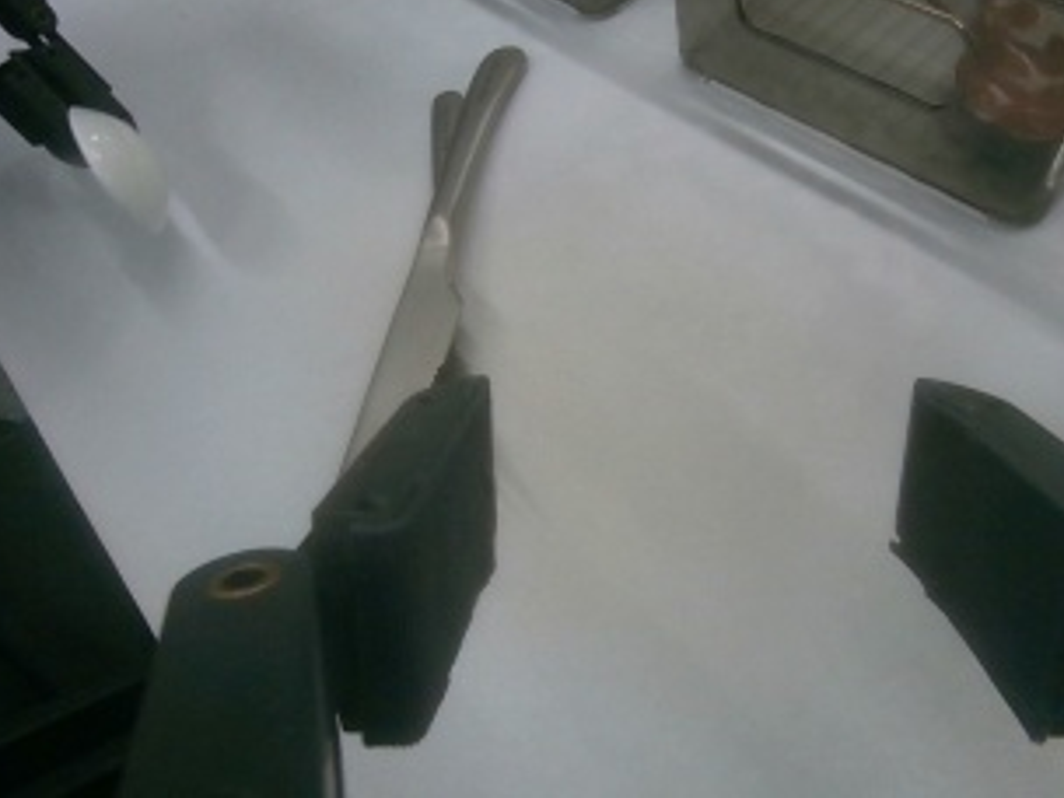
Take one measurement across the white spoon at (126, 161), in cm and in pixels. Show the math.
Physical span ≈ 2.1 cm
Endpoints: (98, 183), (146, 147)
Span in pixels = √((146 - 98)² + (183 - 147)²) = 60 px
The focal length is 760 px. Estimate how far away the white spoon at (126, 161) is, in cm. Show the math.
Distance = focal length × physical span / span in pixels = 760 × 2.1 / 60 = 26.6 cm
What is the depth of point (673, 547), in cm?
20.5
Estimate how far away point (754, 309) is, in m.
0.241
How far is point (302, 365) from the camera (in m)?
0.251
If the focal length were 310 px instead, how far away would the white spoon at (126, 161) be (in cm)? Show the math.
Distance = focal length × physical span / span in pixels = 310 × 2.1 / 60 = 10.8 cm
